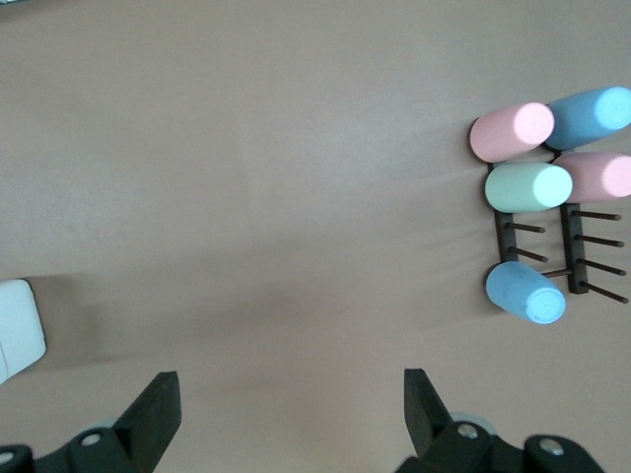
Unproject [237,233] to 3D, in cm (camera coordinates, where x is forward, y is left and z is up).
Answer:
(62.1, 13.1, 0.8)

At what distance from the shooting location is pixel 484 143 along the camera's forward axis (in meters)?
0.56

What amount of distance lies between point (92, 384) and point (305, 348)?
14.82 inches

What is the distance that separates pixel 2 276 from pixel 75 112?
0.990ft

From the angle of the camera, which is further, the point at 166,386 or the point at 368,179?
the point at 368,179

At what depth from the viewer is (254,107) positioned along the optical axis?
1.956ft

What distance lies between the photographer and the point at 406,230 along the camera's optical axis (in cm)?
61.7

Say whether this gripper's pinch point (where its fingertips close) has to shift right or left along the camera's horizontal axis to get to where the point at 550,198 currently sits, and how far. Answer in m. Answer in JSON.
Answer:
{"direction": "right", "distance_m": 0.314}

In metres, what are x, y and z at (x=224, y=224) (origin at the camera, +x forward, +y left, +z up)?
(0.619, 0.152, 0.023)

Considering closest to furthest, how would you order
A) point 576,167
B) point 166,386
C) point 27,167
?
1. point 166,386
2. point 576,167
3. point 27,167

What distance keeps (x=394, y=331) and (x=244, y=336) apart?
0.25 meters

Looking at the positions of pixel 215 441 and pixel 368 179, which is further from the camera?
pixel 215 441

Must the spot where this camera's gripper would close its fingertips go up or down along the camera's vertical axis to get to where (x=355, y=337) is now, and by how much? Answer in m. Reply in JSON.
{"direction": "down", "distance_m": 0.107}

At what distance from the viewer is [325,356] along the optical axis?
0.65m

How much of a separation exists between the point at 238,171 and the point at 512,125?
40.0 cm

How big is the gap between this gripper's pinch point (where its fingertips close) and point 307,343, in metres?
0.49

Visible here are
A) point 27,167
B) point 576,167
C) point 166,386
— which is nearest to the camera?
point 166,386

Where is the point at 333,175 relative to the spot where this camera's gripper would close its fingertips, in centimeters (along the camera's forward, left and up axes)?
(44.4, -3.6, 15.9)

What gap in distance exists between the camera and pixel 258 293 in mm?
633

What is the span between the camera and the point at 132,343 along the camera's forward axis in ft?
2.12

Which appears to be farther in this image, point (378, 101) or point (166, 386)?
point (378, 101)

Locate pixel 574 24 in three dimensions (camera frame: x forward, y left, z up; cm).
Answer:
(57.3, -38.8, 32.4)

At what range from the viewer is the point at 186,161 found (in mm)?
608

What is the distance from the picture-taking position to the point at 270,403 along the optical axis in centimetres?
65.6

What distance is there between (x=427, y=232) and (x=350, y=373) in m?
0.27

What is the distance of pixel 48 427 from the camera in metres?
0.67

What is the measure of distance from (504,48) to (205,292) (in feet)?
2.00
